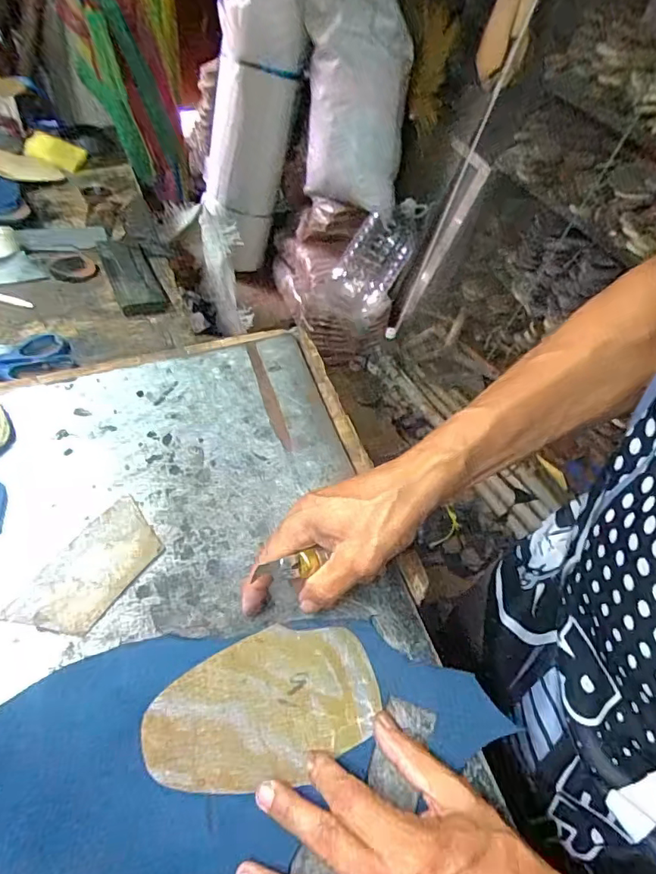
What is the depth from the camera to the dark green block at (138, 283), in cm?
65.1
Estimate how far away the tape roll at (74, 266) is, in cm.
64.9
